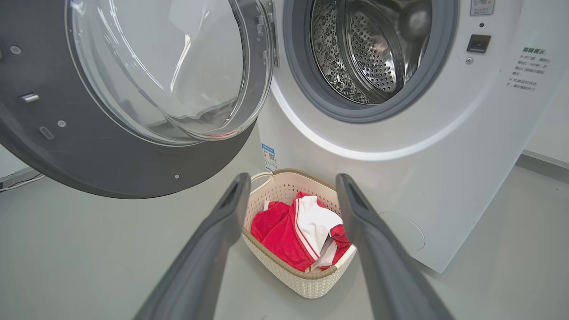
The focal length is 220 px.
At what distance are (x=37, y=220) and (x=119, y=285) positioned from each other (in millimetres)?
488

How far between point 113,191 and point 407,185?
48.2 centimetres

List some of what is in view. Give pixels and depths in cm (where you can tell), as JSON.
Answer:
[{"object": "grey skirting", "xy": [551, 167]}, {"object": "washing machine", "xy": [445, 178], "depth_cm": 36.4}]

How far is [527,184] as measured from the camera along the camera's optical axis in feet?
2.21

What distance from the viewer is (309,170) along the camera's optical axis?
0.59 meters

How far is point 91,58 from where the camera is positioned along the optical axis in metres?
0.23

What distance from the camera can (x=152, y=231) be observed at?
632 mm

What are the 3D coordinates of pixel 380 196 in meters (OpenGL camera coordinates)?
(0.210, -0.040, -0.475)

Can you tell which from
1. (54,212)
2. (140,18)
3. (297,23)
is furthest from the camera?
(54,212)

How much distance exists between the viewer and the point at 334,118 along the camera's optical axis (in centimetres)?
48.0

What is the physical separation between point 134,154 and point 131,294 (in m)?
0.38

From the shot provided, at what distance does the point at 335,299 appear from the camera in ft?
1.50

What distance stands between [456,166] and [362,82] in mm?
217

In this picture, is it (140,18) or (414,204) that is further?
(414,204)

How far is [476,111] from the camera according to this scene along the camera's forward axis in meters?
0.29

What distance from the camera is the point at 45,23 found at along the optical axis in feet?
0.63

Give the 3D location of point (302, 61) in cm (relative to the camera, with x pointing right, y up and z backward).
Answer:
(3.7, 24.1, -45.2)

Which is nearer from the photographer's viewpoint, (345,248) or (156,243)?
(345,248)
